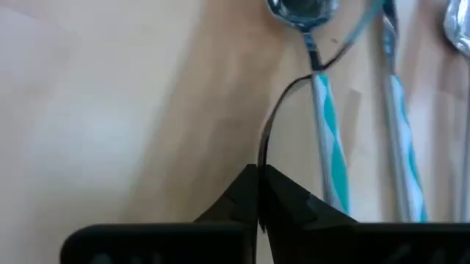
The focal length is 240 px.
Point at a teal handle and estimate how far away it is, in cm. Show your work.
Pixel: (333, 160)
Edge pixels: (320, 145), (340, 142)
Size in the image = sqrt((340 - 320)**2 + (145 - 142)**2) = 20 px
Actual size ~ 1.0 cm
Depth = focal length * actual size / size in the image = 240 * 1.0 / 20 = 12.0 cm
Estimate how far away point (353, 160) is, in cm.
13.0
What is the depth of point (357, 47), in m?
0.140
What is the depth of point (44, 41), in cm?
9.7
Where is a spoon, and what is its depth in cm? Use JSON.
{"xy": [457, 14], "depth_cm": 14.9}
